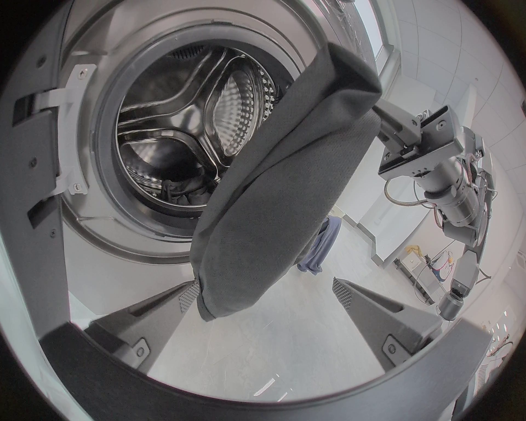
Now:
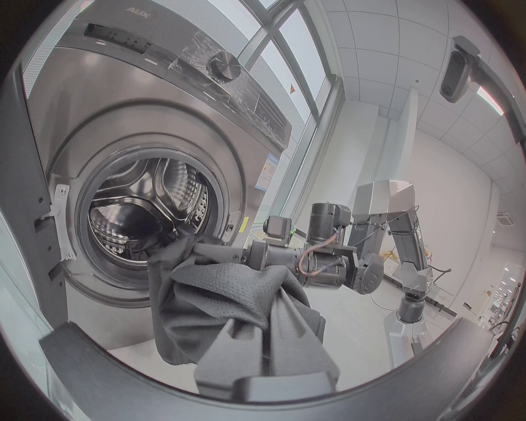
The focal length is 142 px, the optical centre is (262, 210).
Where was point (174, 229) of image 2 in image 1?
[217, 177]
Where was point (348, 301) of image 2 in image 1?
[371, 285]
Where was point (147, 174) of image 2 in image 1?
[196, 106]
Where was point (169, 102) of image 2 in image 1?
out of view
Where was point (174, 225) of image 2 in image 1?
[217, 172]
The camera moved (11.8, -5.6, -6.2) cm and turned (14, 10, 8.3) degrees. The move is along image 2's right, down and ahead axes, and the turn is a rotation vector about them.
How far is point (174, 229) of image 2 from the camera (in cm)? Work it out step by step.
Same point in image 1: (217, 177)
Lens distortion: too large to triangulate
Depth by eye ~ 56.4 cm
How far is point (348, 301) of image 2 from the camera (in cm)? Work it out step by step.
Same point in image 1: (371, 285)
Lens distortion: too large to triangulate
Depth by eye ~ 100.1 cm
